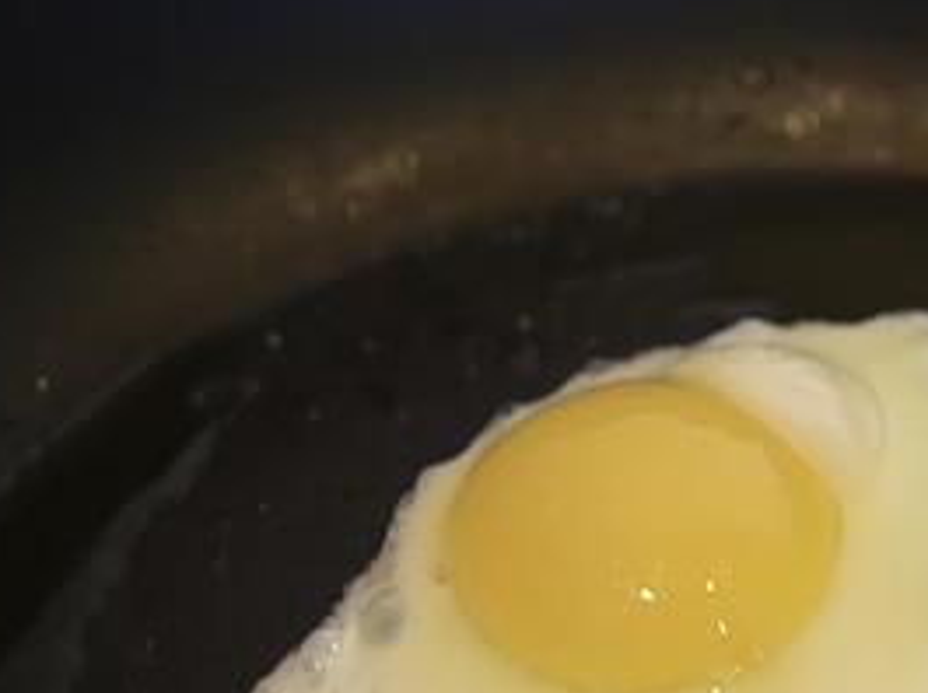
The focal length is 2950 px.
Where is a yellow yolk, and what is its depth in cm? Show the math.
Location: (639, 540)
Endpoints: (442, 551), (835, 530)
Apparent size = √((835 − 442)² + (551 − 530)²) = 394 px
Real size ≈ 4.0 cm
Depth = focal length × real size ÷ apparent size = 2950 × 4.0 ÷ 394 = 29.9 cm
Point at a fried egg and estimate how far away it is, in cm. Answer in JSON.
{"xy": [765, 680], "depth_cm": 29.6}
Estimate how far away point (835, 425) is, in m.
0.317
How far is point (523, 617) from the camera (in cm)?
29.6
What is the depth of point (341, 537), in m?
0.316
